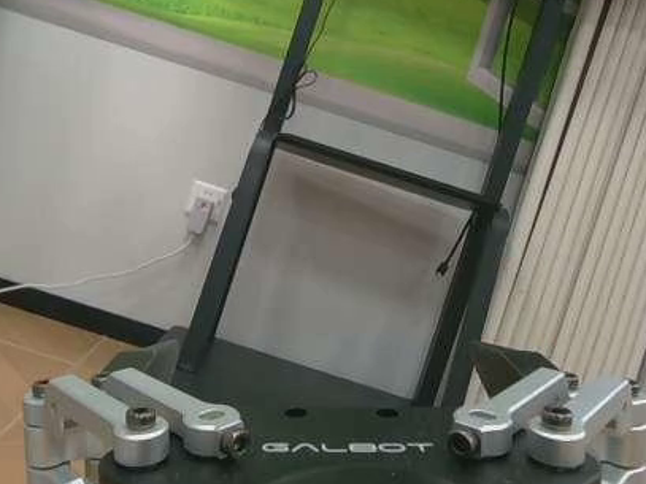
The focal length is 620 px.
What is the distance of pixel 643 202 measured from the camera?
1402mm

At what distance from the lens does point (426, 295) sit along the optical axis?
1536 millimetres

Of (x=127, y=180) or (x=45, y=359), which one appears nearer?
(x=45, y=359)

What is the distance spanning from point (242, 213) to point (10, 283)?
0.664 m

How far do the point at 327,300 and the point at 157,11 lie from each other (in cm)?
80.3

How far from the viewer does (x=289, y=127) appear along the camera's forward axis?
1475mm

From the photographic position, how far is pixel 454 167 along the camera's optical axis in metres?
1.508

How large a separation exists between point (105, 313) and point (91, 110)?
1.612 ft

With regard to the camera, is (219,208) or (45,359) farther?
(219,208)

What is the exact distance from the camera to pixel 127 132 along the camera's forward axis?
1452mm

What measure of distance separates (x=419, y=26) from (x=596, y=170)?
20.61 inches

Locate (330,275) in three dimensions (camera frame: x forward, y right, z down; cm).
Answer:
(151.5, 1.8, 8.0)

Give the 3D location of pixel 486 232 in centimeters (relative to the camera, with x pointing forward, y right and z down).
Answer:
(127.9, 33.2, -2.0)

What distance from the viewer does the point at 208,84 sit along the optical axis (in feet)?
4.767

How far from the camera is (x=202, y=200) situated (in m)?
1.467

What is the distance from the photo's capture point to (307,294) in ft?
4.973

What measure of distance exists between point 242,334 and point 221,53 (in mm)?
678

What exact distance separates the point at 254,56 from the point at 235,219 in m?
0.460

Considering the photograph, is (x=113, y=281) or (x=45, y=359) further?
(x=113, y=281)

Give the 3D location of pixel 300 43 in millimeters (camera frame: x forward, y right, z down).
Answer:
(1337, -49, -435)

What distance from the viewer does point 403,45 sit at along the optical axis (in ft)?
4.826
